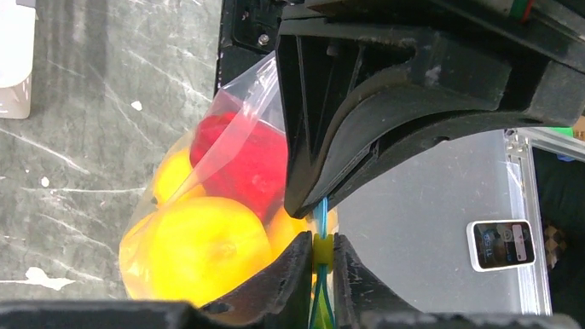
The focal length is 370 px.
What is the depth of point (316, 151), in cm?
13.8
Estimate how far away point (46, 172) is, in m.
0.317
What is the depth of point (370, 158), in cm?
12.8
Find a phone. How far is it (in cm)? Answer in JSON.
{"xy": [498, 237], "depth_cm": 58.4}
